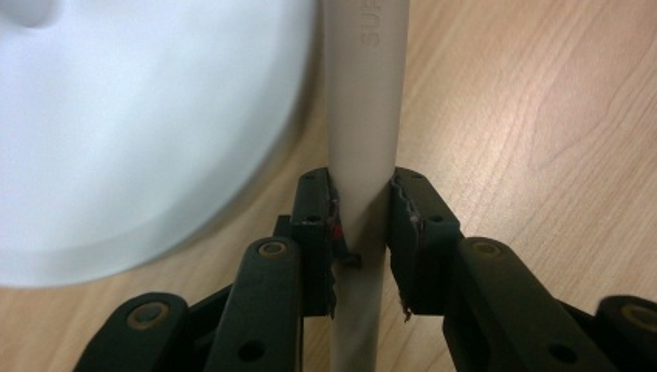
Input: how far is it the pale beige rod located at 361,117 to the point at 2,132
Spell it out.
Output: Fourteen centimetres
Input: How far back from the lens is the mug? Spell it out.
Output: Not in the image
